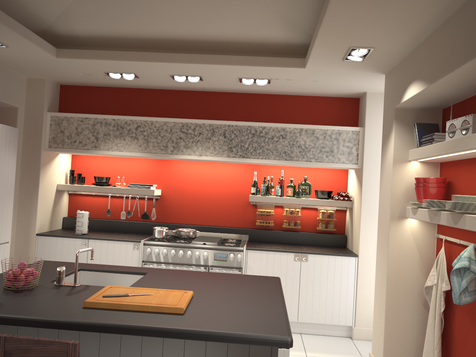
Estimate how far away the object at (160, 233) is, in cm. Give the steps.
Opposite edges: (152, 232), (167, 232)
True size ≈ 19.6 cm
Size in the image = 167 - 152 = 15 px
Focal length ≈ 410 px
Distance from the camera = focal length × true size / size in the image = 410 × 19.6 / 15 = 535.7 cm
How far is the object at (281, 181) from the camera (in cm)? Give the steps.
Opposite edges: (282, 170), (281, 197)
True size ≈ 36.5 cm
Size in the image = √((282 - 281)² + (197 - 170)²) = 27 px
Distance from the camera = focal length × true size / size in the image = 410 × 36.5 / 27 = 554.3 cm
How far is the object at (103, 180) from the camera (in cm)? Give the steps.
Opposite edges: (93, 177), (110, 178)
True size ≈ 23.9 cm
Size in the image = √((110 - 93)² + (178 - 177)²) = 17 px
Distance from the camera = focal length × true size / size in the image = 410 × 23.9 / 17 = 576.4 cm
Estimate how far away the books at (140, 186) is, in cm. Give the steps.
Opposite edges: (127, 185), (156, 187)
True size ≈ 39.7 cm
Size in the image = √((156 - 127)² + (187 - 185)²) = 29 px
Distance from the camera = focal length × true size / size in the image = 410 × 39.7 / 29 = 561.3 cm
